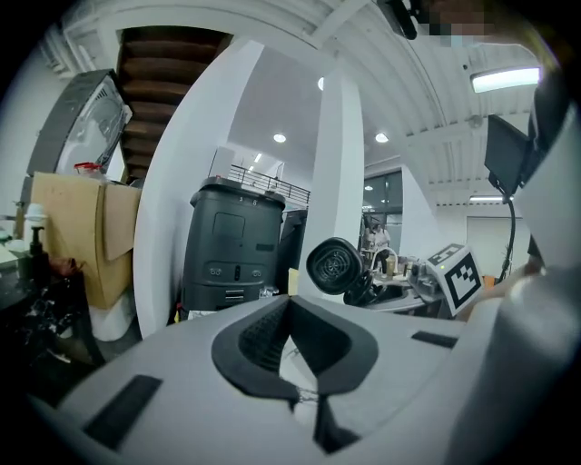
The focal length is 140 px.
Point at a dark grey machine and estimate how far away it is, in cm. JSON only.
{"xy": [235, 245], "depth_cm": 70.0}
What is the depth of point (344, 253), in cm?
14.8
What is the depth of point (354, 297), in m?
0.171
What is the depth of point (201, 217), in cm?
63.6
